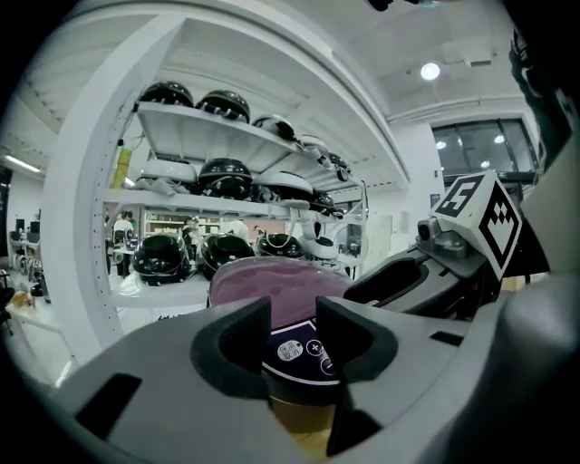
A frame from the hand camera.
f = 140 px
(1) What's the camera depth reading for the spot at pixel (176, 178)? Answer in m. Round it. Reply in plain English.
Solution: It's about 0.45m away.
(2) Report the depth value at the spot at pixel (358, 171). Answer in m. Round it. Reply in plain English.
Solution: 3.00m or so.
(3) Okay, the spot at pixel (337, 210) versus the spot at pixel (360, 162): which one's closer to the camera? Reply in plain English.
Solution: Going with the spot at pixel (337, 210).
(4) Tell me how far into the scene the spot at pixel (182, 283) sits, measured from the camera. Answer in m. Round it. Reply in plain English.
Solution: That's 0.56m.
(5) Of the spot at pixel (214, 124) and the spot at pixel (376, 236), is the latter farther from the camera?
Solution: Yes
